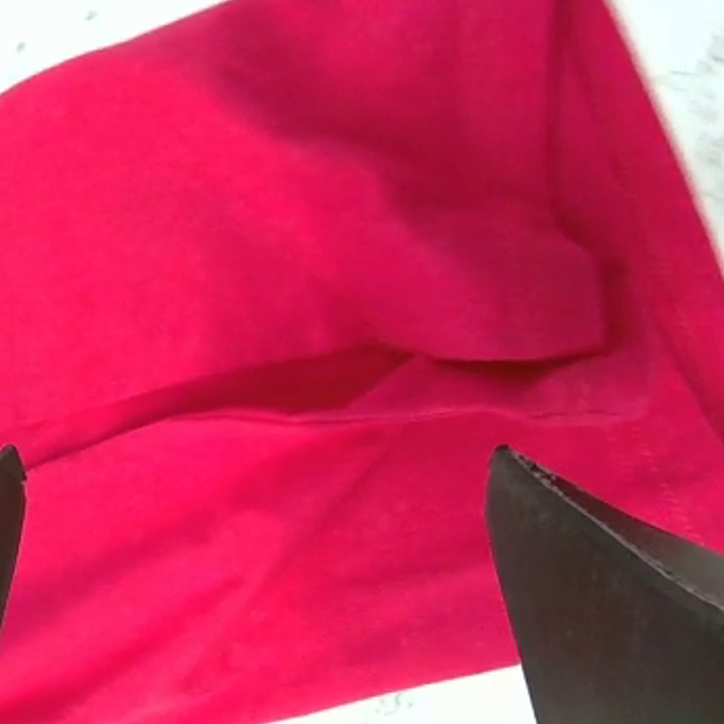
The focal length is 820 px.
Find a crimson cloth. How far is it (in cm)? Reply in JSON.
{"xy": [347, 232], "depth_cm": 22.9}
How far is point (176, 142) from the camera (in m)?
0.24
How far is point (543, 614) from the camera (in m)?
0.12
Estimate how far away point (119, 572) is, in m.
0.27
